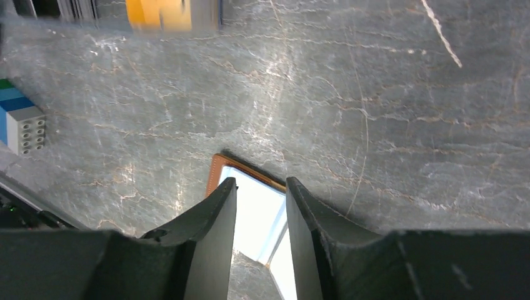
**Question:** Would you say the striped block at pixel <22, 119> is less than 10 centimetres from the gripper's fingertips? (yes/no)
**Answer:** No.

